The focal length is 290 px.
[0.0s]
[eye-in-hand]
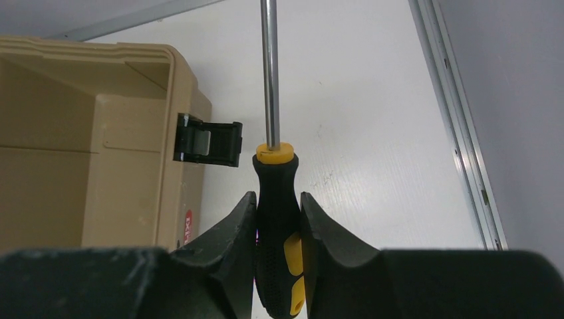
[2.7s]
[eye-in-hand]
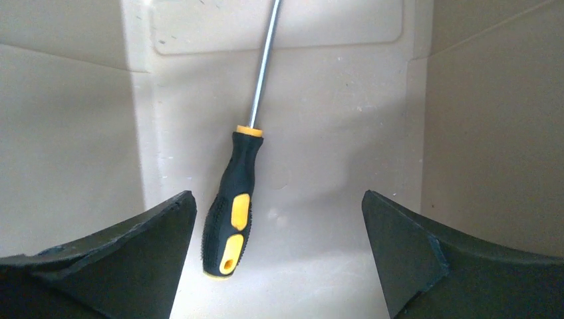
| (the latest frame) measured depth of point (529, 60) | 0.10 m |
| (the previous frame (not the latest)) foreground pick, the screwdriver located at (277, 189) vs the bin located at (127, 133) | the screwdriver |
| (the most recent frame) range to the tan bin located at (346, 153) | 0.19 m |
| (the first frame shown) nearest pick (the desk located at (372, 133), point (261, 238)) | point (261, 238) |
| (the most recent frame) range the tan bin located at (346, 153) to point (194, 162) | 0.11 m |
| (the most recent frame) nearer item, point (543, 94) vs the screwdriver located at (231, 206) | point (543, 94) |
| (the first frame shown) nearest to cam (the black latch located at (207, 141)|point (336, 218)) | the black latch located at (207, 141) |
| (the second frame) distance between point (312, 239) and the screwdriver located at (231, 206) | 0.06 m |
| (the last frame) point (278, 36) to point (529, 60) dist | 0.13 m |
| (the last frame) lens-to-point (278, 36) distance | 0.19 m |
